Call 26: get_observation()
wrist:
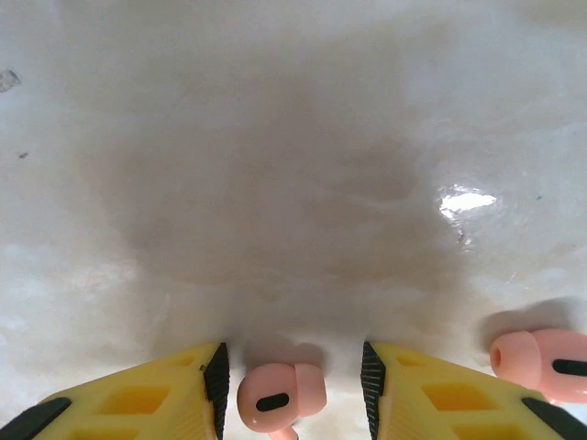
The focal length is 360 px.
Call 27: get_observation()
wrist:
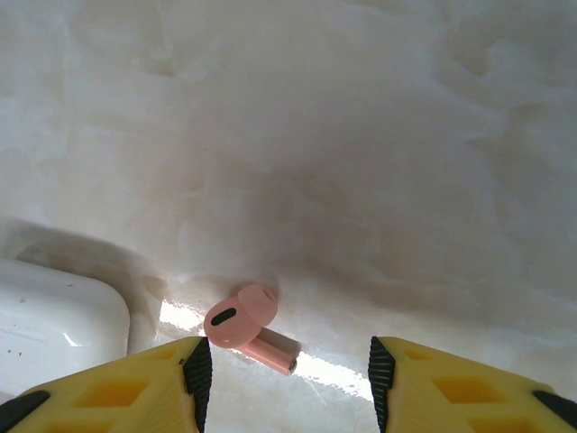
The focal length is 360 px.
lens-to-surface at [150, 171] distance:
11.2 cm
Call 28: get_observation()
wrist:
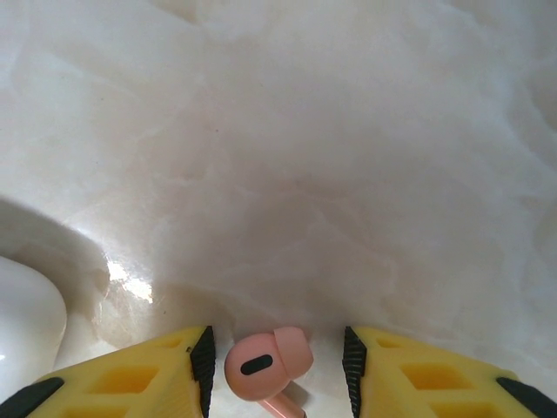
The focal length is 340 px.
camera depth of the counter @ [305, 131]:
8.0 cm
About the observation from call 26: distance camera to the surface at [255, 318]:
8.7 cm
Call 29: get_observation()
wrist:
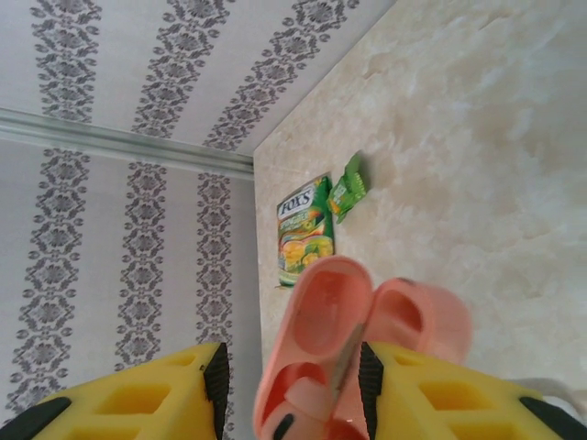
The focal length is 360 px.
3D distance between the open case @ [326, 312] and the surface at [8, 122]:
69.9 cm
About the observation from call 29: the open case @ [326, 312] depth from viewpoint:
10.3 cm
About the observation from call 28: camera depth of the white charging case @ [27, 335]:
7.6 cm
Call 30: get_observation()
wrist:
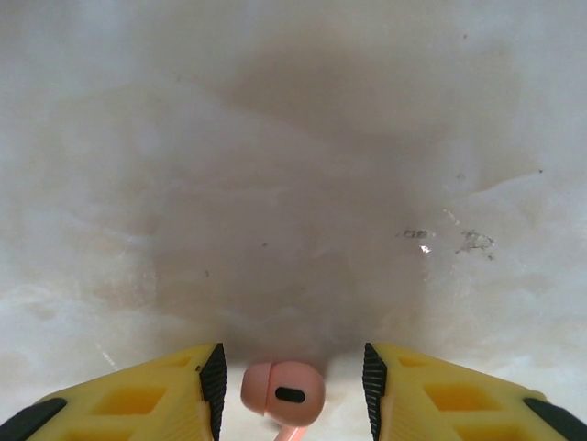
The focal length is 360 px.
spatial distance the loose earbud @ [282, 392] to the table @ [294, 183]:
5.1 cm
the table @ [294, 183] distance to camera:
8.1 cm
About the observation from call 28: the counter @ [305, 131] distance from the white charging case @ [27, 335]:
7.8 cm
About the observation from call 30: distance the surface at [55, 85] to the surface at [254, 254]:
5.5 cm
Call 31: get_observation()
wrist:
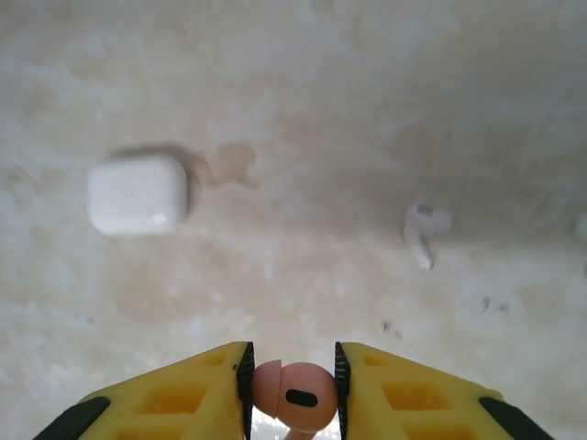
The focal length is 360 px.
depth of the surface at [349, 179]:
19.7 cm
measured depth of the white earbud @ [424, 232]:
18.4 cm
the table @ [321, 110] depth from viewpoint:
20.2 cm
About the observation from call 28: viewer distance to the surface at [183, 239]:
8.6 cm
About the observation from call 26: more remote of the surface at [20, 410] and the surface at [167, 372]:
the surface at [20, 410]
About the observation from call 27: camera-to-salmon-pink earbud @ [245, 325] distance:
10.7 cm
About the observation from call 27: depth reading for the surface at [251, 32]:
9.9 cm
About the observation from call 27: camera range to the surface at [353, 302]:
10.9 cm
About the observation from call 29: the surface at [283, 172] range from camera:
63.8 cm
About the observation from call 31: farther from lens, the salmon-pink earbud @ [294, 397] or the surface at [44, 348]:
the surface at [44, 348]
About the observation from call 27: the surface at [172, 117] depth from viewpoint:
10.7 cm
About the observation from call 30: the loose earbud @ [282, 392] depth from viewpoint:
8.8 cm
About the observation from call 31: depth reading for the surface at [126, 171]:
19.9 cm
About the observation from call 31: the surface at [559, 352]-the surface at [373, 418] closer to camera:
the surface at [373, 418]
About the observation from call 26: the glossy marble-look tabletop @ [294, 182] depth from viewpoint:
7.2 cm
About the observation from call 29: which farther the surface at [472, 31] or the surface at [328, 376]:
the surface at [472, 31]
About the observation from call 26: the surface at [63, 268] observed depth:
8.3 cm
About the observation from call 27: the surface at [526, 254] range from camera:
9.9 cm
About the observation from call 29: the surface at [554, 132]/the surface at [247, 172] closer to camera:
the surface at [554, 132]
